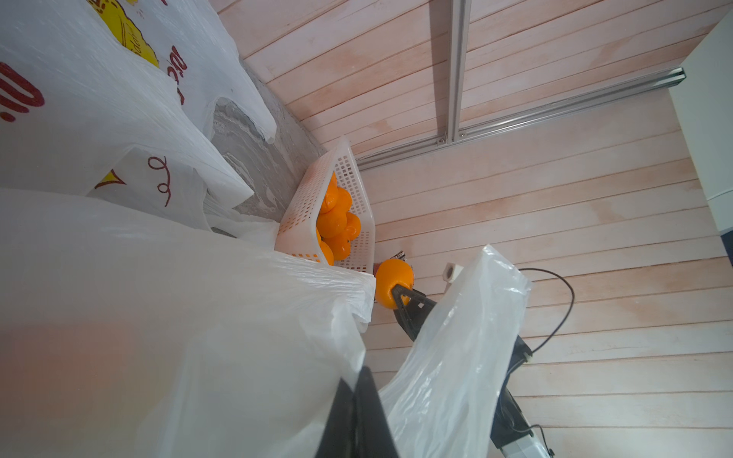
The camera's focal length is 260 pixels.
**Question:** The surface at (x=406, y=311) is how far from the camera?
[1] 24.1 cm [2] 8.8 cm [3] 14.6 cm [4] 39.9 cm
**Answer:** 4

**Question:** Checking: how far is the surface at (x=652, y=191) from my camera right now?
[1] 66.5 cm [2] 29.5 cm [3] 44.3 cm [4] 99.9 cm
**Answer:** 1

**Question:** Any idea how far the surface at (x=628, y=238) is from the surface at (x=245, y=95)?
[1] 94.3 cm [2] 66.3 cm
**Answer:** 1

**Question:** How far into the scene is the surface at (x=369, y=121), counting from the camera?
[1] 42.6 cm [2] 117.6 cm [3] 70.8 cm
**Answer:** 3

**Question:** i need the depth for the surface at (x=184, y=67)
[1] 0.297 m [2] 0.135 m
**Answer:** 1

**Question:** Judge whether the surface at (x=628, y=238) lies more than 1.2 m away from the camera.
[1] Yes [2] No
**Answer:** 2

